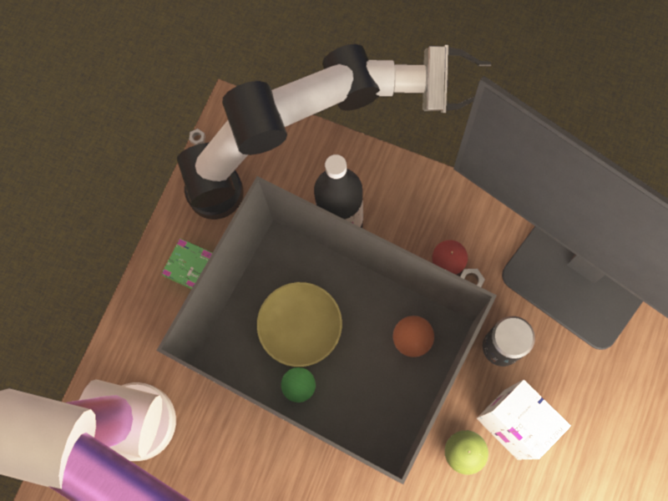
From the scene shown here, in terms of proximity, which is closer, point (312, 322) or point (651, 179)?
point (312, 322)

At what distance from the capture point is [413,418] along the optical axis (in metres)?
1.404

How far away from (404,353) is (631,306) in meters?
0.396

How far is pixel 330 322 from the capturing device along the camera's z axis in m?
1.435

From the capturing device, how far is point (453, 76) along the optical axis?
2241mm

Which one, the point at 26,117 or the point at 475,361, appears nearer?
the point at 475,361

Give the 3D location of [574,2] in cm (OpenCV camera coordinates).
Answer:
(64.8, -66.9, 228.2)

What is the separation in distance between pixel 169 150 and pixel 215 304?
0.924 m

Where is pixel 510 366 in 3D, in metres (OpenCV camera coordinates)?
(0.296, 0.195, 1.422)

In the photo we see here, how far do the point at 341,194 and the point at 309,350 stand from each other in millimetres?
303

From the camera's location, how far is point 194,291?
4.108ft

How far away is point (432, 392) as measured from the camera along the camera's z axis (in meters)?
1.413

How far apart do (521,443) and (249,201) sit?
54.1cm

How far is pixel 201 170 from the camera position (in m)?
1.376

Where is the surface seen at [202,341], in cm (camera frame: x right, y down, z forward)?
(-22.2, 15.3, 143.2)

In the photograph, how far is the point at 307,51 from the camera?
2.274 metres

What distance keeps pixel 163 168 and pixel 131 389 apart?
1007 mm

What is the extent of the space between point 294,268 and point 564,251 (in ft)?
1.527

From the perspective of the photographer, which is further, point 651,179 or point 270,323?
point 651,179

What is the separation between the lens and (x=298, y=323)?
4.744 ft

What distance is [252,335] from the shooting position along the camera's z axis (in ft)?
4.750
